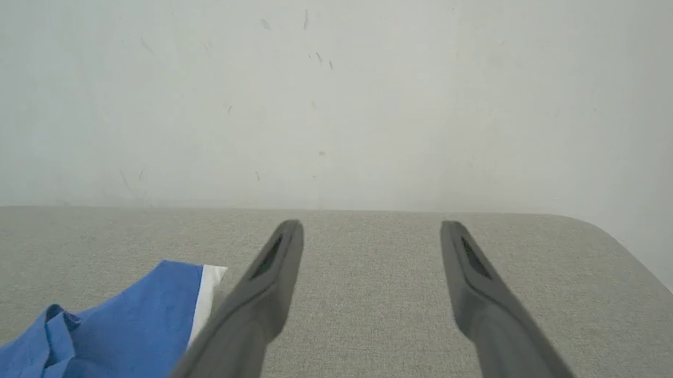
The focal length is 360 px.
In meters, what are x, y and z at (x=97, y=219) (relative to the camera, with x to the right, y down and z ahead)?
(-0.337, 0.043, 0.539)

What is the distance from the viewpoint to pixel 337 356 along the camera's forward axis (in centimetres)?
29.8

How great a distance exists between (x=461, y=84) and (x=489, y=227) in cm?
23.5

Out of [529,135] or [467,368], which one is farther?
[529,135]

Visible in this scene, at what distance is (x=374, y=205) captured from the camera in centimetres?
68.7

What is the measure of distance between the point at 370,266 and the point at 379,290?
0.128 feet

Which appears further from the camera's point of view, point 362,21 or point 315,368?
point 362,21

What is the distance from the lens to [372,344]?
30.6 centimetres

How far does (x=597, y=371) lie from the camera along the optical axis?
10.69 inches

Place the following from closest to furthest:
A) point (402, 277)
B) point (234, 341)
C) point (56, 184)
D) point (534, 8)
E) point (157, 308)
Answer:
point (234, 341), point (157, 308), point (402, 277), point (534, 8), point (56, 184)

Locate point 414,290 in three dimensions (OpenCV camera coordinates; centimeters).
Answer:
(7.9, 10.4, 36.1)

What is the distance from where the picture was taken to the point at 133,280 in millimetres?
391

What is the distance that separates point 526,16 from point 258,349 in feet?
1.930

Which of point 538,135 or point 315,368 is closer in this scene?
point 315,368

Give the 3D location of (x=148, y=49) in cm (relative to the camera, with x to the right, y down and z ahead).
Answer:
(-29.9, -22.3, 59.8)

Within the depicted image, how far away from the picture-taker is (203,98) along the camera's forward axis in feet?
2.055

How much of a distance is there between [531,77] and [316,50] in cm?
34.3

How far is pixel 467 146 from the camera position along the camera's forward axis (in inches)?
23.86

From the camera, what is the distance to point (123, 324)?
0.899 ft

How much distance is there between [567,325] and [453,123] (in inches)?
14.33

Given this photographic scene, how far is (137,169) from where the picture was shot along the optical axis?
71.3 centimetres

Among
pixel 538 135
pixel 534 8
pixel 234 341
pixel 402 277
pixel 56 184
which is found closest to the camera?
pixel 234 341

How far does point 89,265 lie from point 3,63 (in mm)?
472
